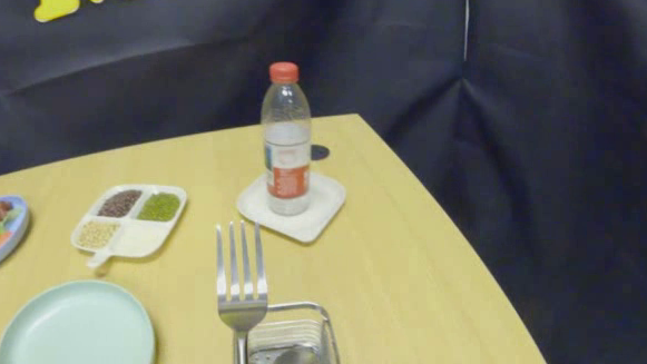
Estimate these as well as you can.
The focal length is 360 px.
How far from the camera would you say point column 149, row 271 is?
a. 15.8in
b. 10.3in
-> a
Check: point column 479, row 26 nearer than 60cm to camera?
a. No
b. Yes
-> a
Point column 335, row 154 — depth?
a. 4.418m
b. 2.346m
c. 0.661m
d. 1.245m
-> c
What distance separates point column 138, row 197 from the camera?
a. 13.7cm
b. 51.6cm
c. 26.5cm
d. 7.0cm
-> b
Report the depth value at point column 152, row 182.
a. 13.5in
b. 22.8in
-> b
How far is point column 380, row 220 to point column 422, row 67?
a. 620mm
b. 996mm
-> a
